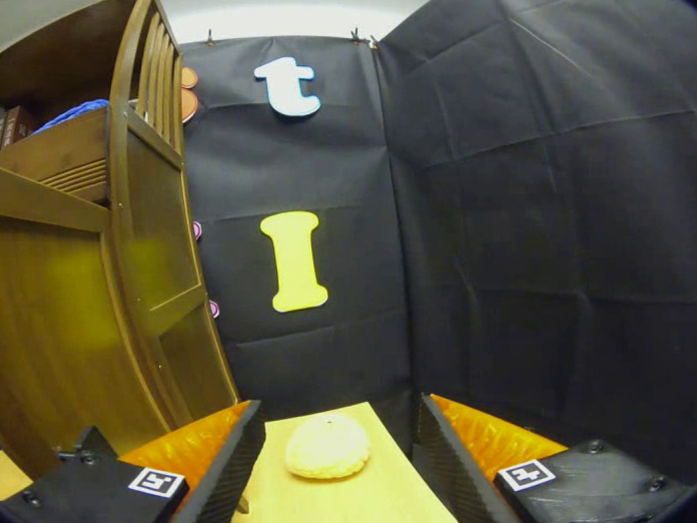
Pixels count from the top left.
Give me the depth of point (265, 303). (in mm)
Answer: 876
What's the distance to point (605, 293) from the camera position (mm)?
Answer: 465
Find the real distance, not the image one, between point (241, 33) and point (312, 137). (in mm)
Answer: 565
What's the range from the camera to point (241, 33) (mm)?
Answer: 820
How far is point (605, 293) located from point (76, 252) (mm)?
Answer: 780
Please compare point (312, 137) and point (76, 252) and say which is nearer to the camera.
Answer: point (76, 252)
